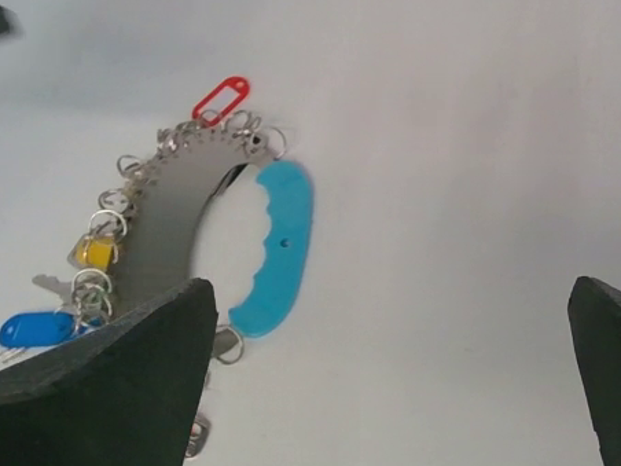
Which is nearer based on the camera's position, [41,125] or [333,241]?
[333,241]

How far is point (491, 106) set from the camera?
1.218 ft

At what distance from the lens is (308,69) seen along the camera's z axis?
0.431 meters

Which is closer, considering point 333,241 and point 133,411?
point 133,411

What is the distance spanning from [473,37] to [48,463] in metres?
0.391

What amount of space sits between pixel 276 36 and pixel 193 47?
0.068 metres

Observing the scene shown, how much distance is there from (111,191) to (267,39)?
0.160 m

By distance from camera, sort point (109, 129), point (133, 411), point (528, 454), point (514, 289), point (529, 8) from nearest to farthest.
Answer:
point (133, 411) < point (528, 454) < point (514, 289) < point (529, 8) < point (109, 129)

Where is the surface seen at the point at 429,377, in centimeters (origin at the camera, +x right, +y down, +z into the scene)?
(6.2, 7.5, 30.2)

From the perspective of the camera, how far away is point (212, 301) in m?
0.151

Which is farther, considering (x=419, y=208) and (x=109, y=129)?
(x=109, y=129)

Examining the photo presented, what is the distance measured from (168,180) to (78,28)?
201 millimetres

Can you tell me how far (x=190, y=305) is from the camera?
135mm

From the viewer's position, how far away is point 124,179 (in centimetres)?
42.7

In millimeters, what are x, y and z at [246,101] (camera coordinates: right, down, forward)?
(-44, -95, 432)

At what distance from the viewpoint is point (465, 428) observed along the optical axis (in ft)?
0.933

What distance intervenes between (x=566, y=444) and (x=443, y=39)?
280 mm

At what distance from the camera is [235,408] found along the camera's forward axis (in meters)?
0.324

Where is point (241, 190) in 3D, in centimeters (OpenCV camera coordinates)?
(-4.3, -2.8, 39.4)

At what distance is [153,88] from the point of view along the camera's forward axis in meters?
0.464

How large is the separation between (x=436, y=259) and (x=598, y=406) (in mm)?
211

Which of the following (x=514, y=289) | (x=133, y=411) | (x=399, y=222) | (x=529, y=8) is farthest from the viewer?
(x=529, y=8)

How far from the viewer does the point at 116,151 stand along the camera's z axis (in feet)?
1.448
